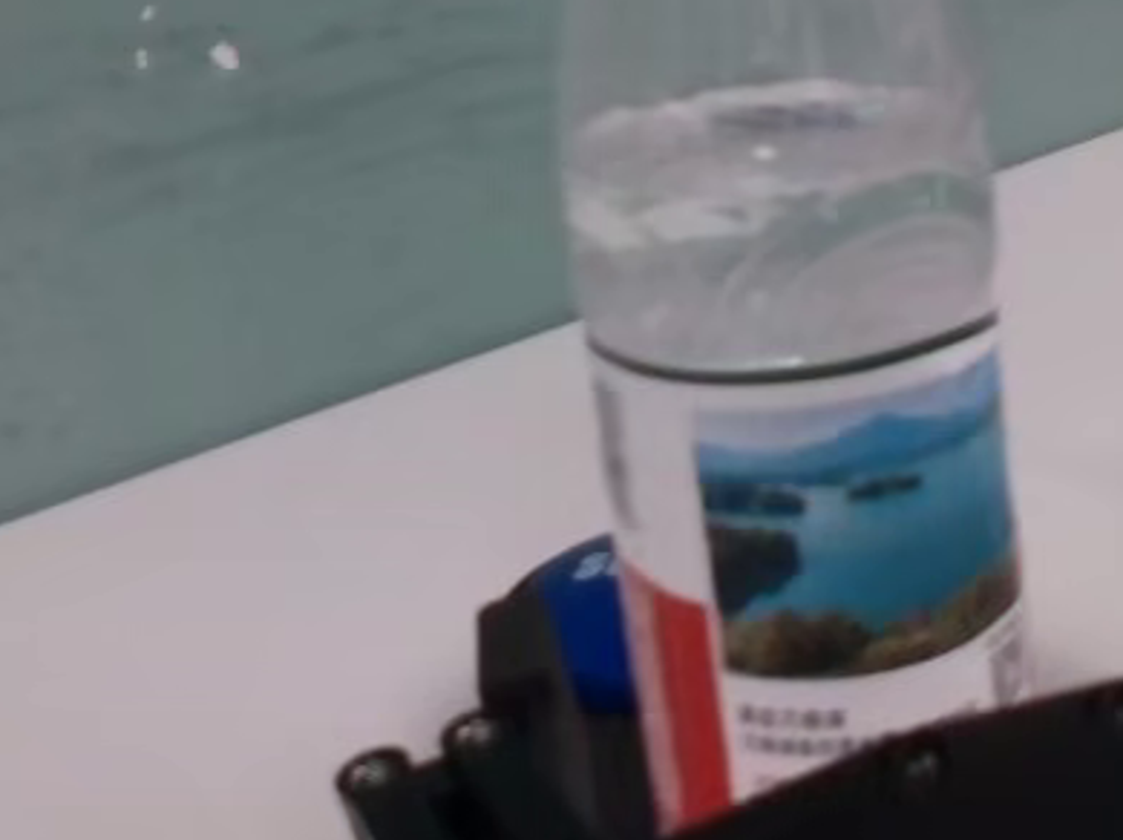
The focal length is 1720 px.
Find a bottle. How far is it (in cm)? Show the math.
Location: (773, 142)
Opposite edges: (569, 225), (990, 161)
Apparent span = sqrt((990 - 569)^2 + (225 - 161)^2) = 426 px
Physical span: about 6.1 cm
Distance from the camera = focal length * physical span / apparent span = 1720 * 6.1 / 426 = 24.6 cm
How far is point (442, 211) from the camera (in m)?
0.590
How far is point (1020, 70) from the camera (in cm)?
71.9
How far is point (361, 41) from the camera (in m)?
0.561
